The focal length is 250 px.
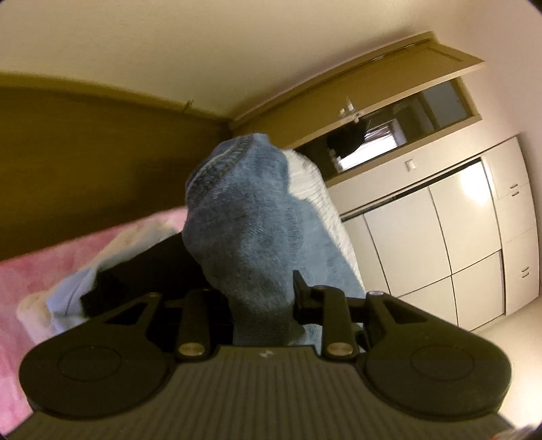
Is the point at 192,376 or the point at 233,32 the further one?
the point at 233,32

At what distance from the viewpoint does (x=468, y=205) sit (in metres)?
1.762

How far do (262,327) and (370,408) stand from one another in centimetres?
6.5

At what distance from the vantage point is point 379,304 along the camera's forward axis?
8.3 cm

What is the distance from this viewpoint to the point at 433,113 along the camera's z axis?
5.966 ft

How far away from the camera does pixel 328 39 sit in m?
1.352

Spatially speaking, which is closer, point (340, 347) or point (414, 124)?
point (340, 347)

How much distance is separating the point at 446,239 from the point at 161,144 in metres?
2.381

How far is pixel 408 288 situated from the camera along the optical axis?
6.856 ft

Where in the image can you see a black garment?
[142, 267]

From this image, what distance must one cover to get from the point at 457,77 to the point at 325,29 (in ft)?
4.275

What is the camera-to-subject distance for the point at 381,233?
2.092 metres

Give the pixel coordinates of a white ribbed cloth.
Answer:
(315, 186)

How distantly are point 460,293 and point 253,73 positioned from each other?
8.628 ft

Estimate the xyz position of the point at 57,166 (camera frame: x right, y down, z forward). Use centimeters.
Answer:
(-90.8, -22.4, 79.5)

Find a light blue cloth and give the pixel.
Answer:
(71, 294)

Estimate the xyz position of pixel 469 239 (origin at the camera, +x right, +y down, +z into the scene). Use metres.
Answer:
(1.820, 0.190, 1.809)

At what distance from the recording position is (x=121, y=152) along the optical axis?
3.739ft

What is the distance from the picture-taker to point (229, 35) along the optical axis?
1080 mm

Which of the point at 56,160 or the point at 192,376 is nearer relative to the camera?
the point at 192,376
